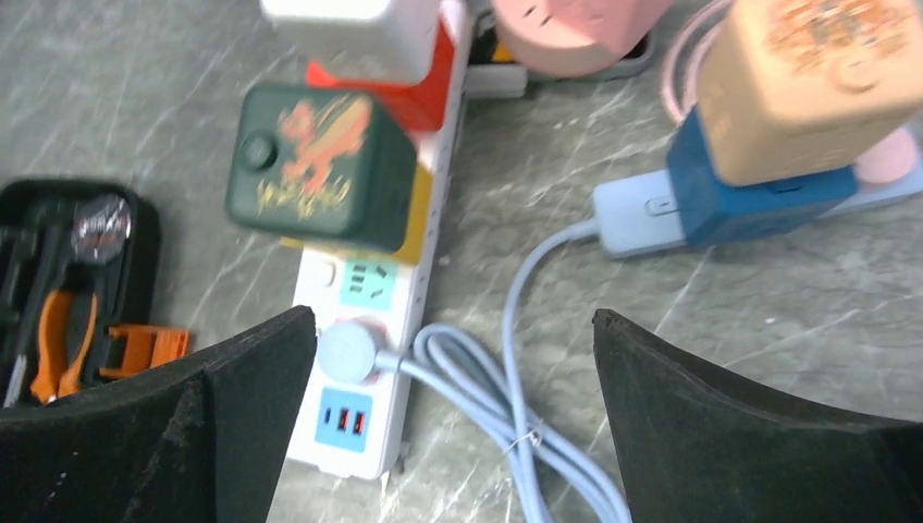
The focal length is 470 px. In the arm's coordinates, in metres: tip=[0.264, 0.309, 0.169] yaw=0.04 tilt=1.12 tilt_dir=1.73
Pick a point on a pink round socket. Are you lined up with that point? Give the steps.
Pink round socket: at (886, 162)
Spot straight below the gripper: (515, 344)
Error right in the image: about 0.198 m
Error up in the image: about 0.090 m
Image right, in the arm's axes = (cos(yaw), sin(yaw)) = (cos(0.04), sin(0.04)) = (0.999, 0.040)
Image up, in the arm's axes = (-sin(yaw), cos(yaw)) = (-0.040, 0.999)
Move = error right * image right + error up * image up = 0.198 * (0.999, 0.040) + 0.090 * (-0.040, 0.999) = (0.194, 0.098) m
New position = tip + move = (0.264, 0.309) + (0.194, 0.098) = (0.458, 0.407) m
Length of the move = sqrt(0.194^2 + 0.098^2) = 0.217 m
Lined up (within 0.02 m)? 0.217 >= 0.02, so no
